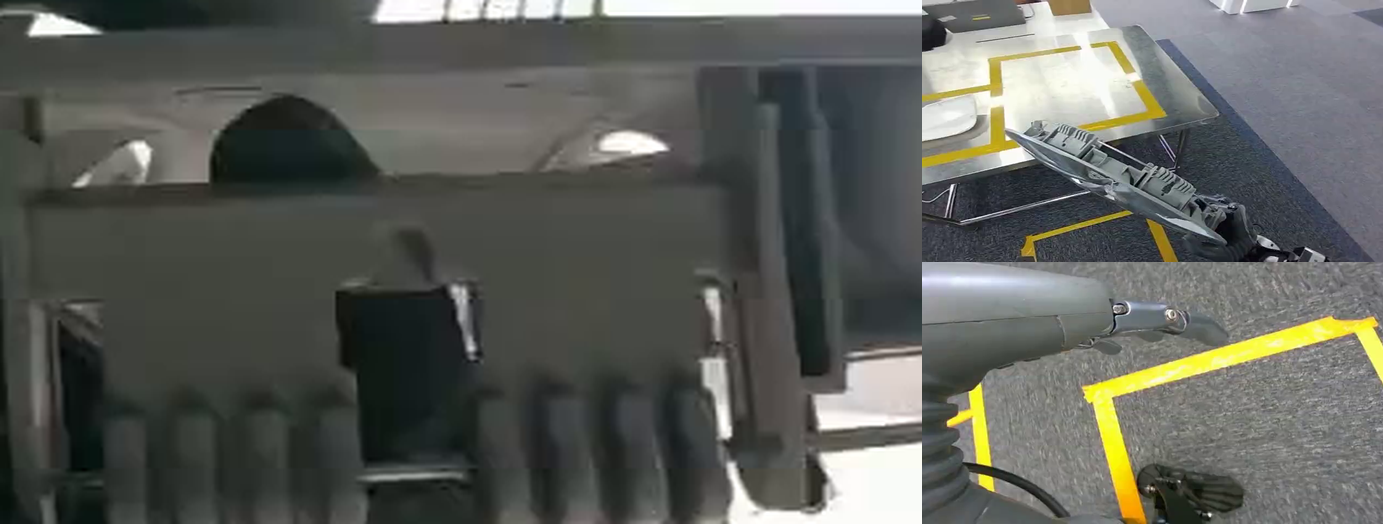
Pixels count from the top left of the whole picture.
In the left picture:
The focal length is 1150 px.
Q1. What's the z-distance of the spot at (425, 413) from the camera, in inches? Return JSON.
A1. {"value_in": 3.4}

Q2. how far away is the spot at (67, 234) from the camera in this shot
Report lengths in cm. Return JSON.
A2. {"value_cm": 7.8}

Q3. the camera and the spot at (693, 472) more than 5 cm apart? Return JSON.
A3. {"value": true}

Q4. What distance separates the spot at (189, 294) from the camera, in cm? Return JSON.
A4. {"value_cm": 7.8}

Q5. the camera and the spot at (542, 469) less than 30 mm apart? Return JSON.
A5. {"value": false}

